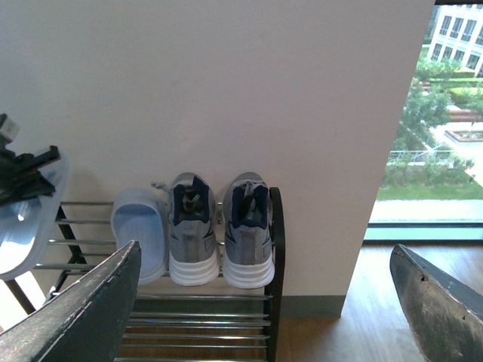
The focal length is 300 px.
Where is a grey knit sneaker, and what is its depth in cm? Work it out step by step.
Pixel: (193, 248)
Edges: (194, 173), (194, 285)
Size in pixels = 285 - 173 = 112 px
True size: about 19.6 cm
Depth = focal length * true size / size in pixels = 300 * 19.6 / 112 = 52.5 cm
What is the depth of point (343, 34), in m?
0.523
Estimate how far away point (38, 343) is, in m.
0.059
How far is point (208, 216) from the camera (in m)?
0.513
